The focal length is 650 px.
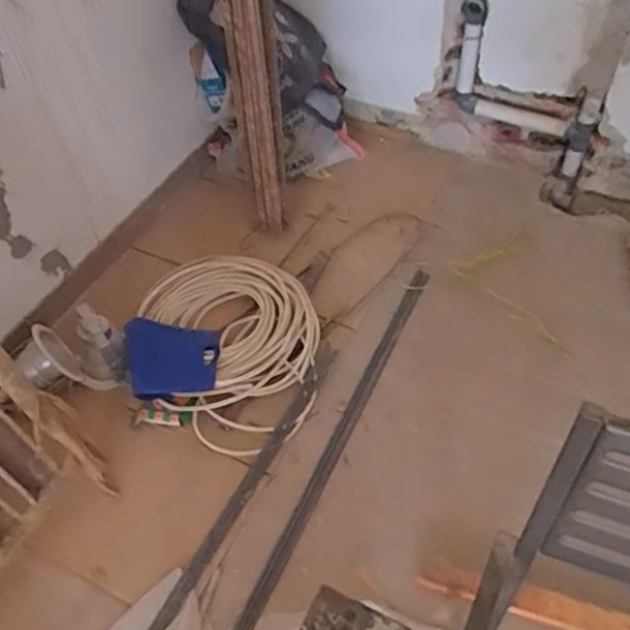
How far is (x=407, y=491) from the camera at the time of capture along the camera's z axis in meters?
1.406

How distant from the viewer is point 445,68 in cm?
202.5

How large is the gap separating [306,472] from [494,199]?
1.194 m

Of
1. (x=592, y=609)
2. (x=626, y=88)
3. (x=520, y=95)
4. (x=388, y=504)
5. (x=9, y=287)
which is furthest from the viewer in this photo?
(x=520, y=95)

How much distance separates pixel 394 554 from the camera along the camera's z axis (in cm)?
131.6

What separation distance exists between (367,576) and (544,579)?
1.104ft

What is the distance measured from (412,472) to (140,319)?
74.8 cm

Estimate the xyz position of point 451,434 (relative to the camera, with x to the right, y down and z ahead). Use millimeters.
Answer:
(320, 279, 1515)

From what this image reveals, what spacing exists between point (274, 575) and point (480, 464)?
51.6 cm

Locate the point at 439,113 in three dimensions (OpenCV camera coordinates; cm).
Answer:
(40.5, -65.7, 210.7)

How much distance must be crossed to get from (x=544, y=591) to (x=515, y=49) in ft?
4.794

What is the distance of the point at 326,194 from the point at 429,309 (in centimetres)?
51.6

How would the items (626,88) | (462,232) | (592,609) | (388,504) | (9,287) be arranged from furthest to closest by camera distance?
(462,232)
(626,88)
(9,287)
(388,504)
(592,609)

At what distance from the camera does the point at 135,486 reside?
1517 mm

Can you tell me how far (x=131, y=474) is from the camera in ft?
5.006

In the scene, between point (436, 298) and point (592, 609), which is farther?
point (436, 298)

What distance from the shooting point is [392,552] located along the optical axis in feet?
4.324

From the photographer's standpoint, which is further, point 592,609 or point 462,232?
point 462,232

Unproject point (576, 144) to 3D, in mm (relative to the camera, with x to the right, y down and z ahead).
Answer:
(785, -512, 1942)

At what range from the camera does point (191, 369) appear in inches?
58.70

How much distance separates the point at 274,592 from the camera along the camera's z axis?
4.151ft

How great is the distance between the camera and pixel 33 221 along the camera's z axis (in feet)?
5.108

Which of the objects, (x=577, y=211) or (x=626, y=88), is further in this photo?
(x=577, y=211)
